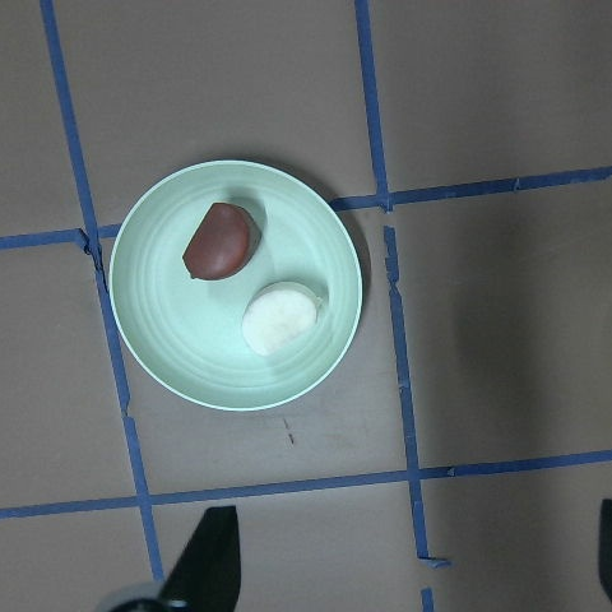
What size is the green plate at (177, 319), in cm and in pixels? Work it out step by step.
Real span ≈ 20.0 cm
Edge pixels: (110, 285), (361, 285)
Span in pixels = 361 − 110 = 251 px
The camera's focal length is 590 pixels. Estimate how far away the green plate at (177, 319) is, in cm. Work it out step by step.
Distance from the camera = focal length × real span ÷ span in pixels = 590 × 20.0 ÷ 251 = 47.0 cm
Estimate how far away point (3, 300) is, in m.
0.499
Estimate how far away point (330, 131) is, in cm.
46.9
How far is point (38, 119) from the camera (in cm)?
47.2
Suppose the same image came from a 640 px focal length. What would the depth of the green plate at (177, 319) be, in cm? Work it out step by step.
Distance from the camera = focal length × real span ÷ span in pixels = 640 × 20.0 ÷ 251 = 51.0 cm
